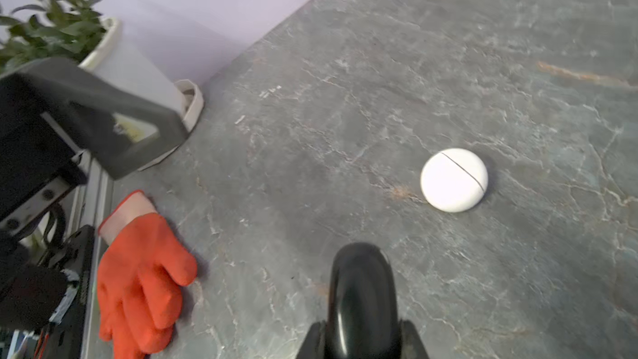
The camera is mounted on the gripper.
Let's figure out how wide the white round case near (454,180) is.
5.0 cm
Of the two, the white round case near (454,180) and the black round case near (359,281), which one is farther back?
The white round case
